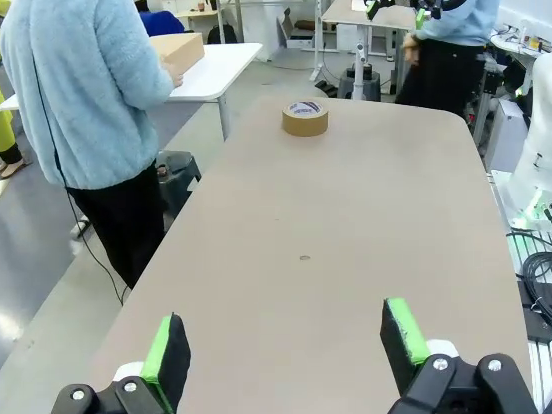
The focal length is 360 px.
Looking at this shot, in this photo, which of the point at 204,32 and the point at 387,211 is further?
the point at 204,32

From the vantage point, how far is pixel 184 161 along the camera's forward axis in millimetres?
1639

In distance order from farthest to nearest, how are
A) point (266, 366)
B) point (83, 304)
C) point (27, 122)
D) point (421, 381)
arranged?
point (83, 304) > point (27, 122) > point (266, 366) > point (421, 381)

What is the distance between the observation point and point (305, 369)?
0.417 m

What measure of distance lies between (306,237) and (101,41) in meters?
0.551

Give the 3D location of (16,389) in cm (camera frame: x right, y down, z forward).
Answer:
(-114.1, 81.4, 115.7)

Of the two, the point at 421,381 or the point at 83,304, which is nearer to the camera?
the point at 421,381

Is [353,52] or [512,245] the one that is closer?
[512,245]

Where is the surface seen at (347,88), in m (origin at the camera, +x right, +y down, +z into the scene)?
(0.507, -0.830, 2.420)

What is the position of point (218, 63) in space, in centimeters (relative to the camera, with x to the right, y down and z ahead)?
(-21.7, -55.3, 130.5)

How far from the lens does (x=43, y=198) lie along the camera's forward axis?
2183mm

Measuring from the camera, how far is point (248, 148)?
0.795 m

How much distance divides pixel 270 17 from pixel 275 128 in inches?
140.50

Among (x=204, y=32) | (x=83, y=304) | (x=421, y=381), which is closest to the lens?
(x=421, y=381)

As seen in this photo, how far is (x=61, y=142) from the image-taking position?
722 millimetres

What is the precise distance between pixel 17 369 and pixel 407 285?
5.508 ft

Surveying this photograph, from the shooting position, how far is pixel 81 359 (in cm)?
130.5

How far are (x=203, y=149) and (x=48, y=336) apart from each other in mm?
1656

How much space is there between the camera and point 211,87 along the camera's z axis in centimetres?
112.4

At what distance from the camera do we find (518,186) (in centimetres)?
77.9

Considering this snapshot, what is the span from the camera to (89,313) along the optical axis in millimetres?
1490

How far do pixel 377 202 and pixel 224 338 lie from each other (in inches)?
14.33

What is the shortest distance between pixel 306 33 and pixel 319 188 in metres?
4.568
